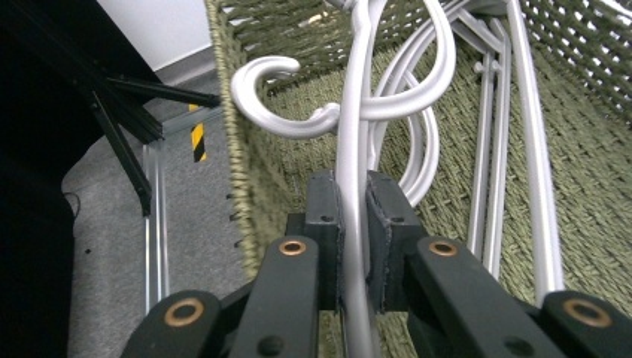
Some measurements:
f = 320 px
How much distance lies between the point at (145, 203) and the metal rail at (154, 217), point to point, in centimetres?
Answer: Straight line: 6 cm.
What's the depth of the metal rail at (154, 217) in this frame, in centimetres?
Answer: Its depth is about 107 cm.
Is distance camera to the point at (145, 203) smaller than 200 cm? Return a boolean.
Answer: True
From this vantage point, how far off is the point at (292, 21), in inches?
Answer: Approximately 11 in.
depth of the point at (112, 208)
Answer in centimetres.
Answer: The camera is 113 cm from the point at (112, 208).
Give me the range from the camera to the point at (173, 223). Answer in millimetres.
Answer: Maybe 1045 mm.
